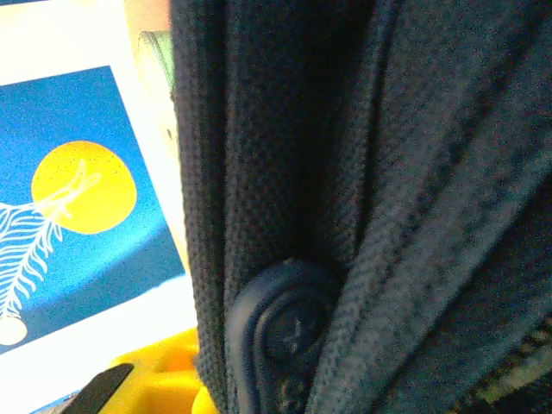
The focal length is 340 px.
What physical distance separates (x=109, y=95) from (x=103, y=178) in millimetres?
144

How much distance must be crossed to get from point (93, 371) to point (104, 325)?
0.282 feet

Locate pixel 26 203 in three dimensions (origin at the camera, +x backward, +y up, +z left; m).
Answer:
(-0.552, 0.006, 0.408)

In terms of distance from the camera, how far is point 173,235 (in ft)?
2.168

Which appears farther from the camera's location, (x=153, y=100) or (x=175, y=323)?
(x=175, y=323)

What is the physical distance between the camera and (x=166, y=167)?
63.8 cm

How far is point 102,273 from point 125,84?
34.1cm

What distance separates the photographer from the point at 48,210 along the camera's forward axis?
56.7 cm

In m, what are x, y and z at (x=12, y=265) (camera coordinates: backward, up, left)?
(-0.553, -0.096, 0.432)

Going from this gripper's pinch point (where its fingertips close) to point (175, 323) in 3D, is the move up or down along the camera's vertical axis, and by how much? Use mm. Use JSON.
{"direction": "down", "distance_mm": 202}

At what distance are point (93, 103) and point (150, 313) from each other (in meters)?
0.399

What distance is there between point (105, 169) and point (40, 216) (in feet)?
0.424

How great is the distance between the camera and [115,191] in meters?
0.607

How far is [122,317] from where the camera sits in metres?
0.636

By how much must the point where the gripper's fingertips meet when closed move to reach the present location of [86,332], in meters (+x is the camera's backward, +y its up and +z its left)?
(-0.516, -0.194, 0.342)

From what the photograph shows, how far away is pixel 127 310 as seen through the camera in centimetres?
64.0

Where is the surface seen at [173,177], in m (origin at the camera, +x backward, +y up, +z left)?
(-0.645, 0.057, 0.191)

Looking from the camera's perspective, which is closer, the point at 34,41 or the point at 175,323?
the point at 34,41

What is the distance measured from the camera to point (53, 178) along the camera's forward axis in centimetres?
56.4

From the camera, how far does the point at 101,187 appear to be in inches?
23.48

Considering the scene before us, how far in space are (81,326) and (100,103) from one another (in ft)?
1.305

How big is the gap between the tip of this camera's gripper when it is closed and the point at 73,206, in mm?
600

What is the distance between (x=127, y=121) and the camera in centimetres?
59.9
